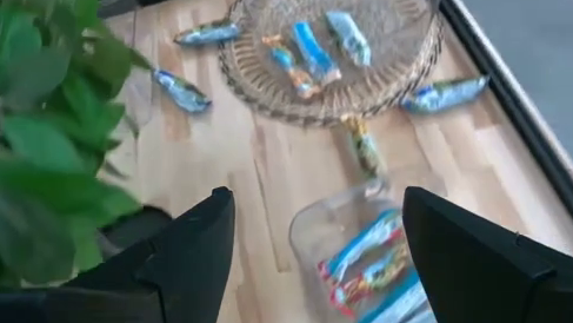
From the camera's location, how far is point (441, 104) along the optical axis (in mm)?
536

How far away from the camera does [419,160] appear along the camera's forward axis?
521 millimetres

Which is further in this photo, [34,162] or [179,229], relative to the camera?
[34,162]

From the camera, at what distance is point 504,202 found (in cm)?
47.9

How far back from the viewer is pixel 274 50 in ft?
1.972

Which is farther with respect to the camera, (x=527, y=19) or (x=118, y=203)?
(x=527, y=19)

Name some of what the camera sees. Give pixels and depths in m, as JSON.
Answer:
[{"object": "tray", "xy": [375, 263], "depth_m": 0.446}]

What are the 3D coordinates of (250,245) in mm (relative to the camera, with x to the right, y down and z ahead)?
(-47, 109, 507)

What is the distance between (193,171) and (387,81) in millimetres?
321

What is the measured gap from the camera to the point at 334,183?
1.725 ft

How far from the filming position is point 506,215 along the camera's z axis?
0.472 meters

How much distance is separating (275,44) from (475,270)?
58.9 cm

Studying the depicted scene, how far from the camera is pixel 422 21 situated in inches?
24.45

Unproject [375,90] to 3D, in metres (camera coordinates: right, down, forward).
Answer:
(0.136, -0.108, 0.575)

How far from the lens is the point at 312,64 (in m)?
0.587

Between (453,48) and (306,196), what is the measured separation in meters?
0.333

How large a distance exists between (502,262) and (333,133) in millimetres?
498

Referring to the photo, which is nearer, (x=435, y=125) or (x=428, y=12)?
(x=435, y=125)
